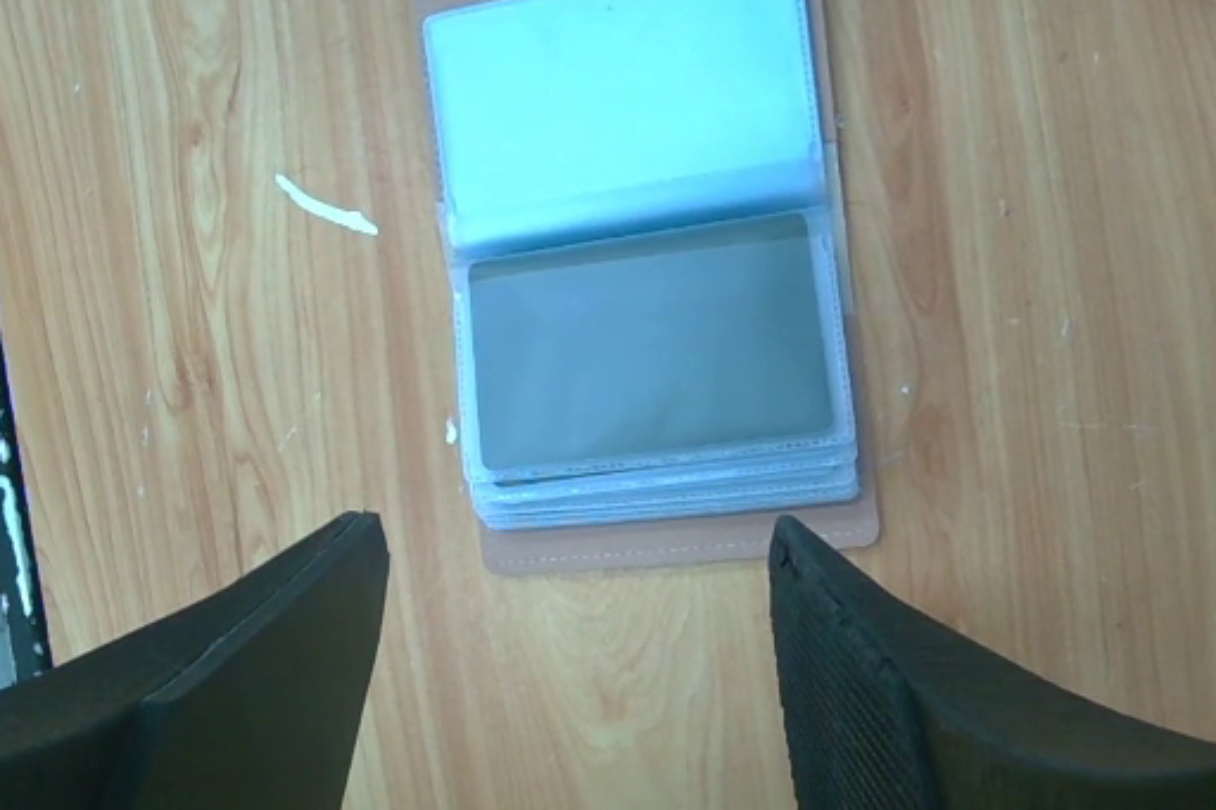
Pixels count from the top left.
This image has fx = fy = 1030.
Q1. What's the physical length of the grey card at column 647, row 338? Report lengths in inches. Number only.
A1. 3.4

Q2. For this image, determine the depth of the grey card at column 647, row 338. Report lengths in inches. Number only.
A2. 9.8

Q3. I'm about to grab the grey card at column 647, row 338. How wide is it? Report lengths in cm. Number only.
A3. 5.4

